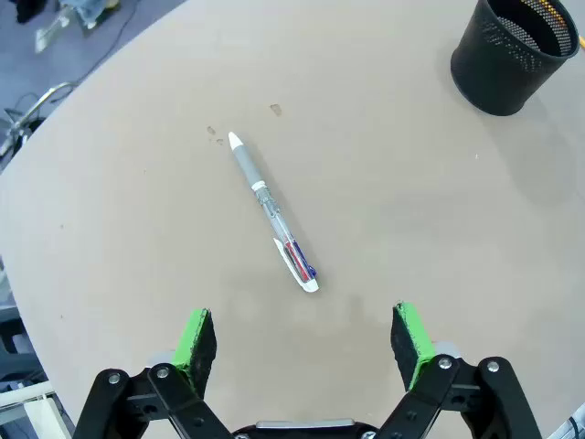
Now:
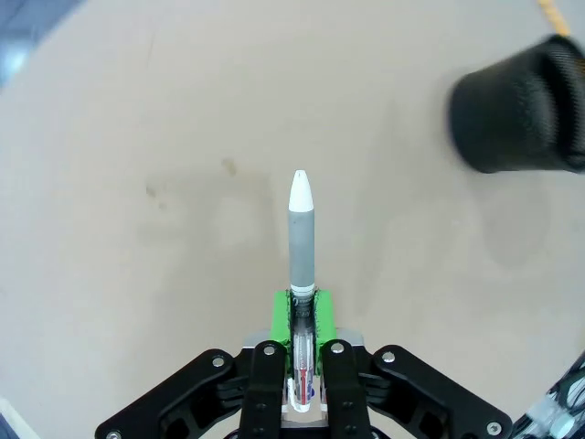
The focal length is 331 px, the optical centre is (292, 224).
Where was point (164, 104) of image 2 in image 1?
[229, 69]
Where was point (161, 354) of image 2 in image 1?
[194, 278]
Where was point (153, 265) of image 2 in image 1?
[202, 190]
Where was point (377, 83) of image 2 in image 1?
[392, 51]
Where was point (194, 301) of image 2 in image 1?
[233, 223]
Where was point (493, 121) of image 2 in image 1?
[480, 51]
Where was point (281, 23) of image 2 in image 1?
[317, 15]
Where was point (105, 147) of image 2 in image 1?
[179, 99]
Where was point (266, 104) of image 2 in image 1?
[306, 67]
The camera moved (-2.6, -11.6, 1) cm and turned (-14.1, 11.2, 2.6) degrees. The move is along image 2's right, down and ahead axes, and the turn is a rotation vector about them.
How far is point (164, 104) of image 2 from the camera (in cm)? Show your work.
In image 1: (229, 69)
Lens distortion: too large to triangulate
Estimated depth ≈ 20.6 cm
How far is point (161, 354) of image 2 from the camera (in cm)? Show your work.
In image 1: (194, 278)
Lens distortion: too large to triangulate
Estimated depth ≈ 23.4 cm
